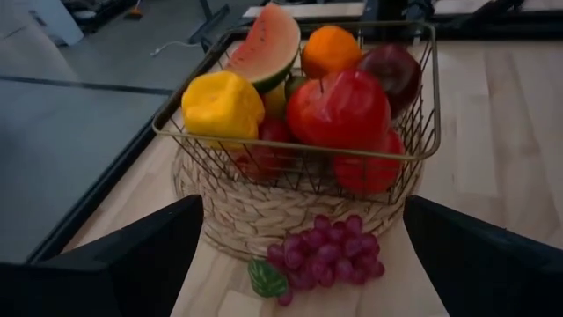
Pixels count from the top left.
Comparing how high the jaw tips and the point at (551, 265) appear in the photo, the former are higher.
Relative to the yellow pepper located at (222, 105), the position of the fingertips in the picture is lower.
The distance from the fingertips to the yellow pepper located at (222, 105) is 19 cm.
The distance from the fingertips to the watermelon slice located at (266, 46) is 28 cm.
